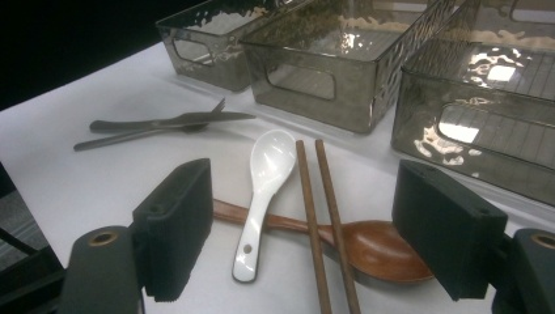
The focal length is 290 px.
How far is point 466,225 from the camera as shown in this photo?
0.229ft

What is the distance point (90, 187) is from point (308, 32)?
0.33m

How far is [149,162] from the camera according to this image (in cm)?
29.6

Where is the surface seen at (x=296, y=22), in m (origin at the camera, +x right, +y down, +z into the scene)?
(0.025, -0.176, 0.372)

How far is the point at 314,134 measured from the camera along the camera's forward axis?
29.0 centimetres

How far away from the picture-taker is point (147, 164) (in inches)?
11.57

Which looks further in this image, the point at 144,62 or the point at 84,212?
the point at 144,62

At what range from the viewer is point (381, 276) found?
16.4 centimetres

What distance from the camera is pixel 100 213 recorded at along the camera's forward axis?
252 mm

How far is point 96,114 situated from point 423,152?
15.98 inches

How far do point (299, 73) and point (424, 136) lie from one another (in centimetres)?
14.2

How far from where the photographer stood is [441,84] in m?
0.19

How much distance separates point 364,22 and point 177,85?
0.32 m

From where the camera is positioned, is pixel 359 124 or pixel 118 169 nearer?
pixel 359 124

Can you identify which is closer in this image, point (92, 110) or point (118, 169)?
point (118, 169)

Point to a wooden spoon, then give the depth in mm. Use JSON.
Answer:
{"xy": [376, 253], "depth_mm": 172}

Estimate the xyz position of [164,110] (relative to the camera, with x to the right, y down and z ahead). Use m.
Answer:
(-0.147, -0.061, 0.370)

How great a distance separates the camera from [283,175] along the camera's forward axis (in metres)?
0.24
